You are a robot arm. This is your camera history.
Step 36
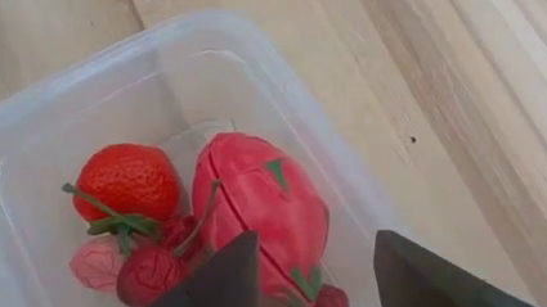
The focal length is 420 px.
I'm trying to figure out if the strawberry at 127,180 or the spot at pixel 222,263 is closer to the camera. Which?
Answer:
Looks like the spot at pixel 222,263.
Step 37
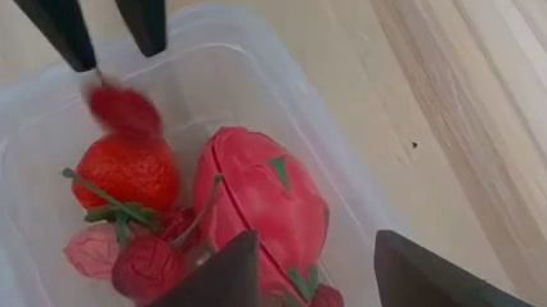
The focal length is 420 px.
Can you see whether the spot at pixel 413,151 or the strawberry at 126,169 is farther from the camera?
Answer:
the spot at pixel 413,151
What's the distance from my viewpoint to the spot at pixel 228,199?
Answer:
The depth is 15 centimeters.
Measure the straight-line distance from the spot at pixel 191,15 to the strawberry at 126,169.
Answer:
They're about 6 centimeters apart.
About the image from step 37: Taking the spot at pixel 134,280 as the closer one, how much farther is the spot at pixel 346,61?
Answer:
The spot at pixel 346,61 is 8 centimeters farther back.
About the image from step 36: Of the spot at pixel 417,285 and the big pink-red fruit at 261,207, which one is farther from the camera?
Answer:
I think the big pink-red fruit at 261,207.
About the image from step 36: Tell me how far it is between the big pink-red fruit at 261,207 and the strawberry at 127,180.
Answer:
About 5 centimeters, straight-line.
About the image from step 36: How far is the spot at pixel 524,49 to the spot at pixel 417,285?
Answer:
20 centimeters or so.
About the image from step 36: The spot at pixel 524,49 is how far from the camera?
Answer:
Approximately 23 centimeters.
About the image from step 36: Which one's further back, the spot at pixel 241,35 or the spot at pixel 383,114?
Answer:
I'd go with the spot at pixel 383,114.
